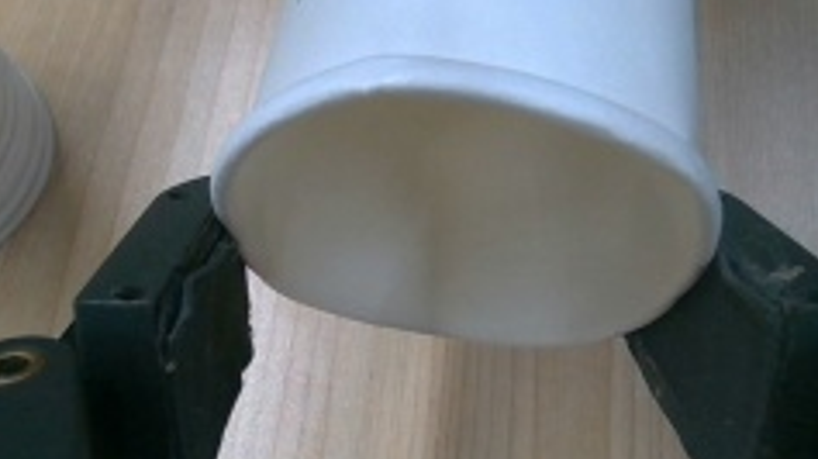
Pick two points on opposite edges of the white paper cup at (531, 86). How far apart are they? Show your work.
Physical size ≈ 4.4 cm
Opposite edges: (264, 86), (695, 86)
Size in the image = 695 - 264 = 431 px
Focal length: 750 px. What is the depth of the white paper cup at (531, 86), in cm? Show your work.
Distance from the camera = focal length · physical size / size in the image = 750 · 4.4 / 431 = 7.7 cm
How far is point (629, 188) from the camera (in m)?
0.075
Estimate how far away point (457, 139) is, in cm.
7.3
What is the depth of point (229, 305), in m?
0.094
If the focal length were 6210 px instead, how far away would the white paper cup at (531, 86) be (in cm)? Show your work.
Distance from the camera = focal length · physical size / size in the image = 6210 · 4.4 / 431 = 63.4 cm
